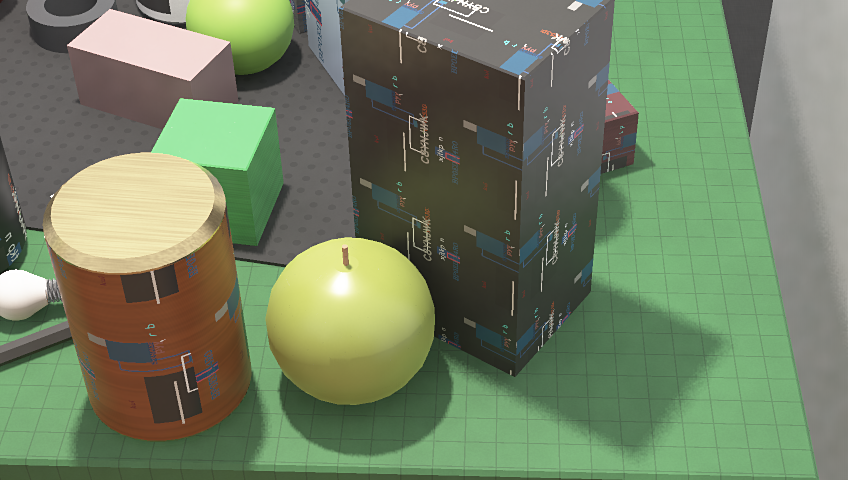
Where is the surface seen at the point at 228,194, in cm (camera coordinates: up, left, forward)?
(2.2, 9.6, 68.3)

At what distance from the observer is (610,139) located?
72.9 centimetres

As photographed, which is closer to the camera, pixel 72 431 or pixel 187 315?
pixel 187 315

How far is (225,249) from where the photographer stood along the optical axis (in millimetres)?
571

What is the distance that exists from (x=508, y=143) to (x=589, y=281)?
140mm

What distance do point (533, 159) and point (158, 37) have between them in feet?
0.981

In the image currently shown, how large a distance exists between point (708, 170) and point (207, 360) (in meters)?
0.303

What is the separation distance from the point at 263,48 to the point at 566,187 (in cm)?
25.5

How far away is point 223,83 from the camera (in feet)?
2.542

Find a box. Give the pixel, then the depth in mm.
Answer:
(481, 156), 564 mm

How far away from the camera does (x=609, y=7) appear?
563mm

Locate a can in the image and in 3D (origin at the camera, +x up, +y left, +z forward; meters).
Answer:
(151, 294), at (-0.022, 0.108, 0.549)

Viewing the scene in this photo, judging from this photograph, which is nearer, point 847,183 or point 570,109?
point 570,109

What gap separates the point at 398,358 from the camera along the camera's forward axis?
0.591m

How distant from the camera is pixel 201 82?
0.753 meters

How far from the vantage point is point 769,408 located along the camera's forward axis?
24.41 inches

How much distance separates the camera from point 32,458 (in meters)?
0.608

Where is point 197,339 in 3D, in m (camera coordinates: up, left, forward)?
(-0.041, 0.094, 0.576)

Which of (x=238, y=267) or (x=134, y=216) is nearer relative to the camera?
(x=134, y=216)
